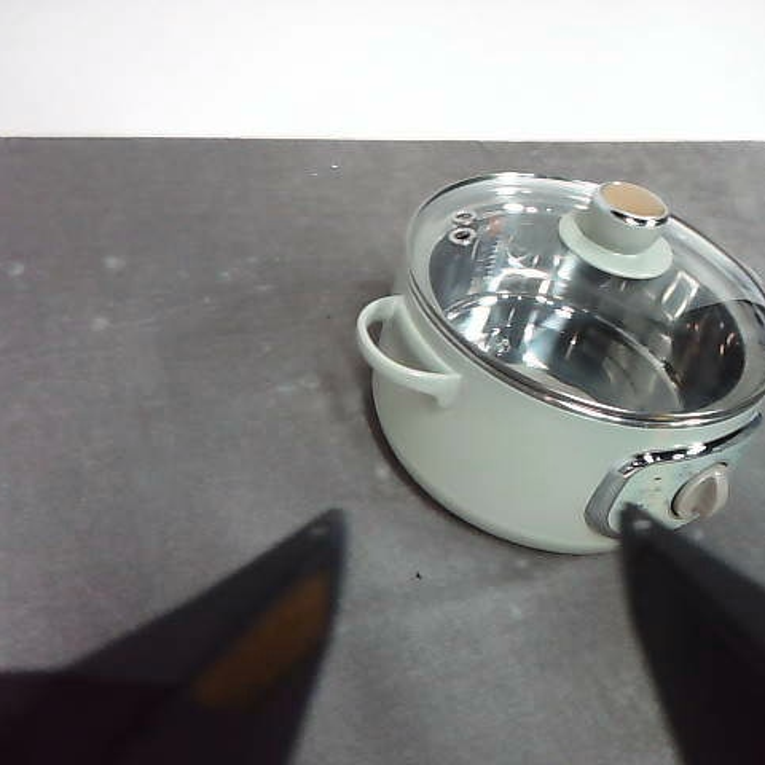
distance gripper fingertips→the pot at pixel (574, 375), in cm? Digits only.

41.3

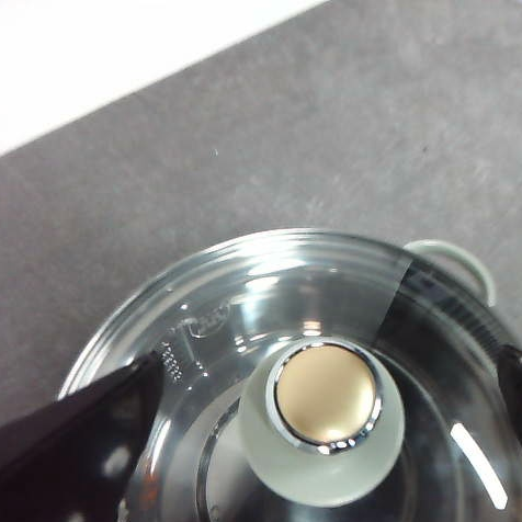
distance gripper fingertips→the knob at pixel (324, 421), in cm? Digits only.

6.9

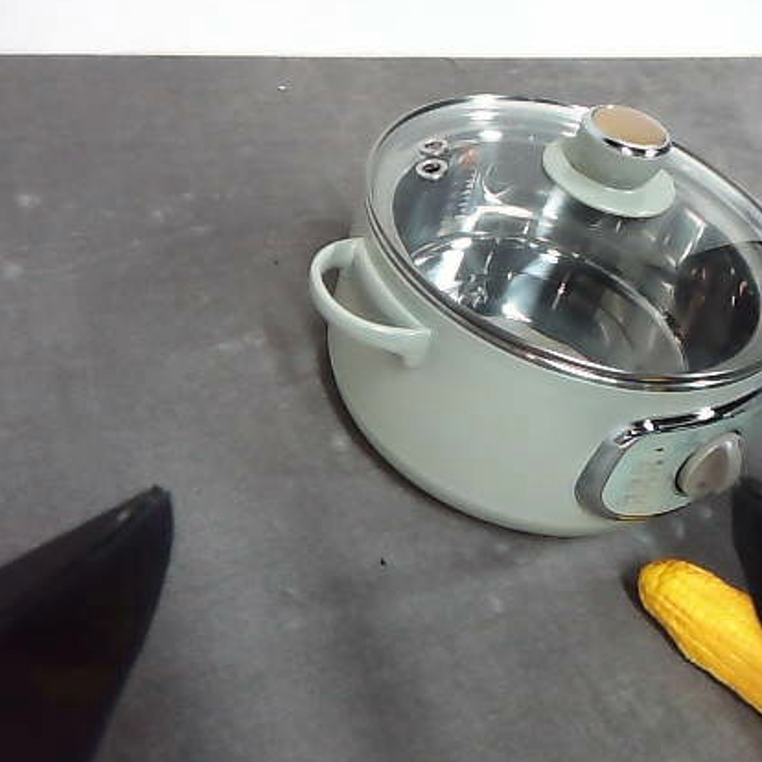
distance gripper fingertips→the corn at pixel (716, 626), in cm? Digits only.

31.4

